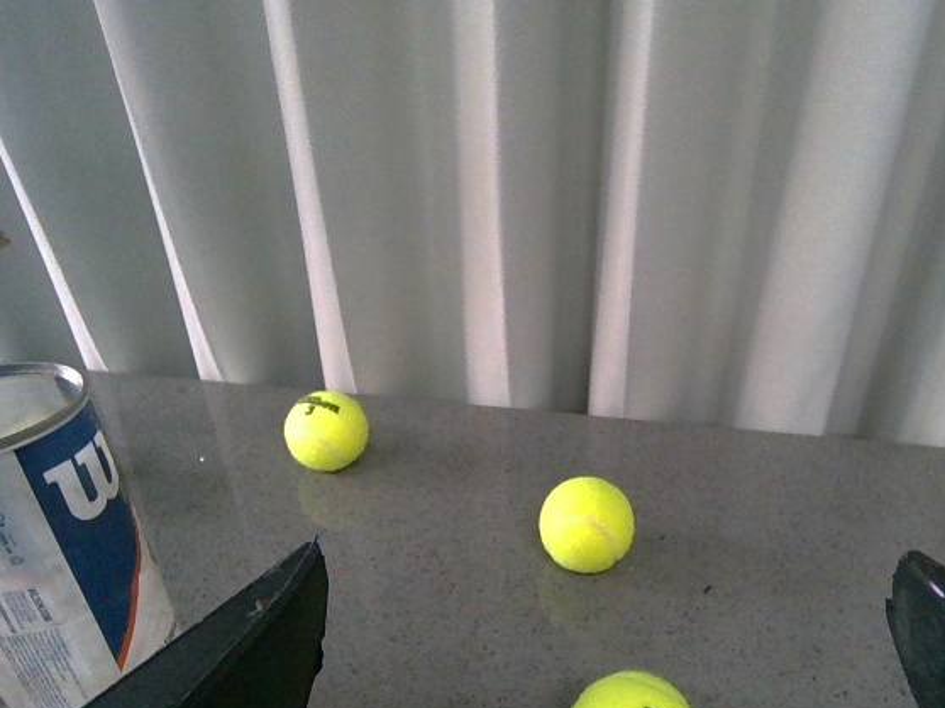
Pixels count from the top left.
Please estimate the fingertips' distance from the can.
24.5 centimeters
